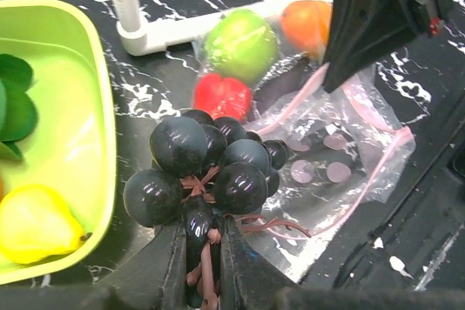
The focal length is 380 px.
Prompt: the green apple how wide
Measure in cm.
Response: 7

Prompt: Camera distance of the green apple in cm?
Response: 38

